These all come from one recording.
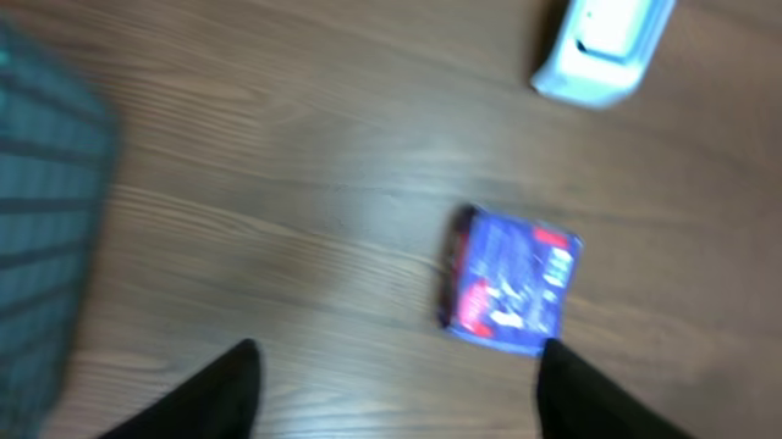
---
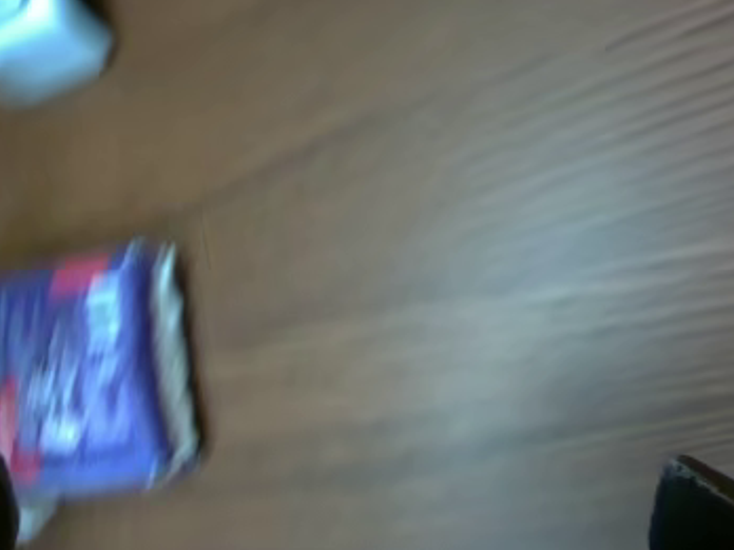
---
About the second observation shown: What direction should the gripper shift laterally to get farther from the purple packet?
Right

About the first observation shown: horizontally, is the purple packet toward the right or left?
Right

